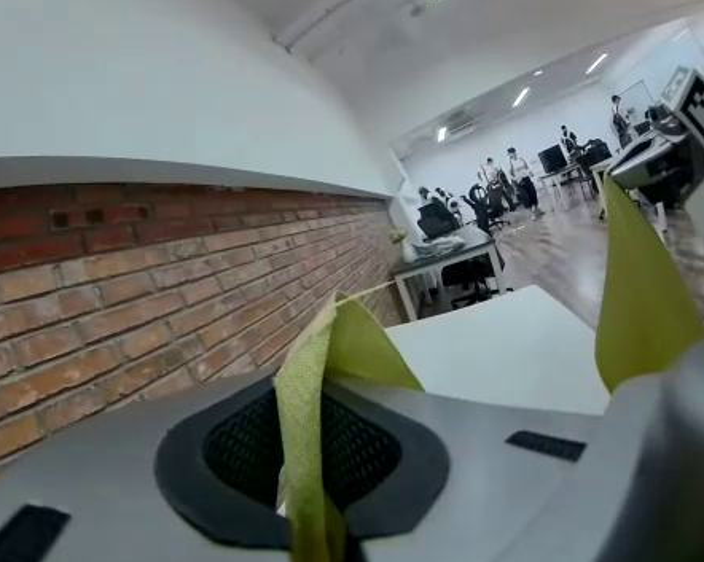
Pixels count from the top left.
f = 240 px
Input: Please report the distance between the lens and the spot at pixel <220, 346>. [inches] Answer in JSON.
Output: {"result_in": 21.0}
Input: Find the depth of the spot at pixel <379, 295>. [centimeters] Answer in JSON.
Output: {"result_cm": 175.8}
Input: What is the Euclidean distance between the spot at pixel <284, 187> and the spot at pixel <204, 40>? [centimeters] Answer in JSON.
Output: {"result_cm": 70.8}
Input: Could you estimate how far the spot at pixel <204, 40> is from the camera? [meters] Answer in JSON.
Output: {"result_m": 0.531}
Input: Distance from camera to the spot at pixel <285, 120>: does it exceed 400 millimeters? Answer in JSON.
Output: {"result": true}
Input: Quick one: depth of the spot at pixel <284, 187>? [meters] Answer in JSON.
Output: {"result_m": 0.893}
